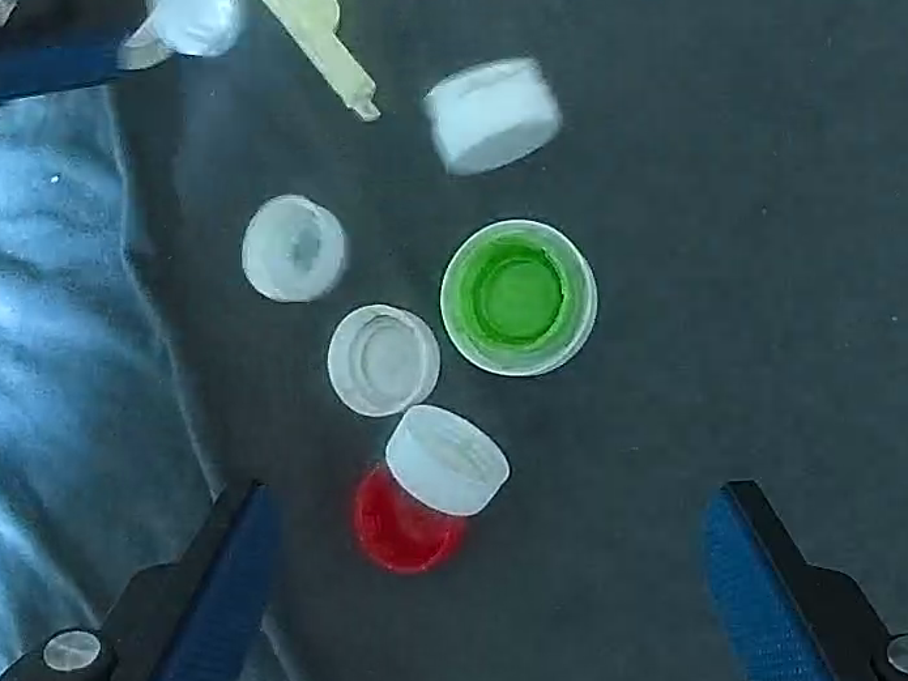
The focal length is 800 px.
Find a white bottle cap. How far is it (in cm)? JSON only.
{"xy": [446, 462], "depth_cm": 20.9}
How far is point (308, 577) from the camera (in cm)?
22.4
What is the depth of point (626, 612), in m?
0.20
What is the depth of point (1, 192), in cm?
28.0
